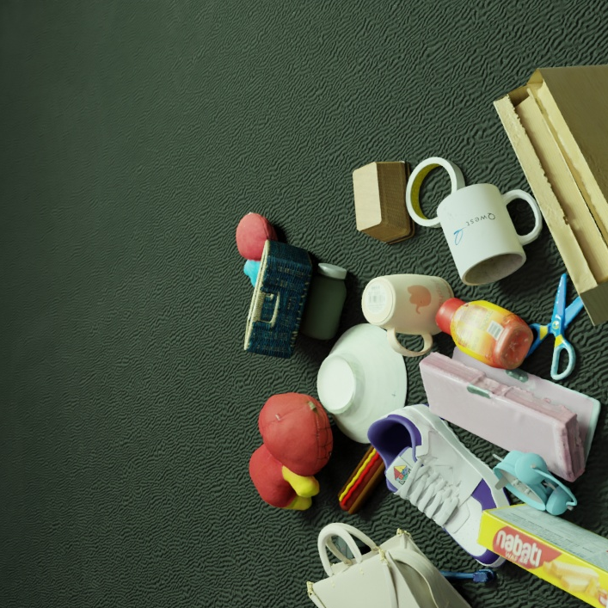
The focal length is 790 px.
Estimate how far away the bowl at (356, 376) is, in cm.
114.6
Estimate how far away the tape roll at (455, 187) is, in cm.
107.6
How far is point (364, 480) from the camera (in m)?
1.102
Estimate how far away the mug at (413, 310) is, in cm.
104.2
